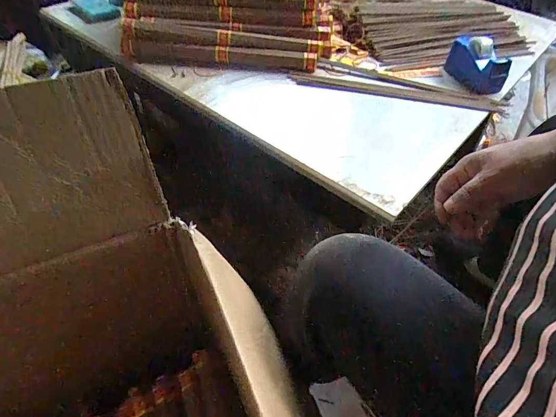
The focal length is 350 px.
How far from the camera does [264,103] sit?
597 mm

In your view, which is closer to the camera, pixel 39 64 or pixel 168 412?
pixel 168 412

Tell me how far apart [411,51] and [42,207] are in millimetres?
616

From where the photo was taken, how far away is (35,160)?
323 millimetres

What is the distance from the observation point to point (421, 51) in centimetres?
63.6

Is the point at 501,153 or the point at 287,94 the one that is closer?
the point at 501,153

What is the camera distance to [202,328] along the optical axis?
1.612 ft

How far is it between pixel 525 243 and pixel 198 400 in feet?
1.357

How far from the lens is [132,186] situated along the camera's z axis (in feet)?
1.176

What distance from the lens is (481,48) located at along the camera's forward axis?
0.551 m

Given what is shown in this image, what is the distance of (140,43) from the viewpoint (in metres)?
0.575

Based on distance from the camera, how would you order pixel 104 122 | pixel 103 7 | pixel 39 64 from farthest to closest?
pixel 39 64 > pixel 103 7 > pixel 104 122

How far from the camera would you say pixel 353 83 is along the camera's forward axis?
0.560 meters

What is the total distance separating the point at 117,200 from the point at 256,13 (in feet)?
1.359

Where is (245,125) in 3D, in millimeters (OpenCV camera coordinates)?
(-58, -150, 647)

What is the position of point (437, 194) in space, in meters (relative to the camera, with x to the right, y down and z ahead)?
(0.173, -0.016, 0.376)

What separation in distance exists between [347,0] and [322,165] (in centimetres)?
37.3

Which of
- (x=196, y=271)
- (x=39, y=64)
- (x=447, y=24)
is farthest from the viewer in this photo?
(x=39, y=64)

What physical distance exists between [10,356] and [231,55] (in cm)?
50.8

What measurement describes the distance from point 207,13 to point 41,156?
0.400 metres

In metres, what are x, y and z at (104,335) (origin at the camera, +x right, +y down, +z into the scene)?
(-0.222, 0.164, 0.459)

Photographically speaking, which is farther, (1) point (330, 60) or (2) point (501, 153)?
(1) point (330, 60)

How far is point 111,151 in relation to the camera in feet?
1.104
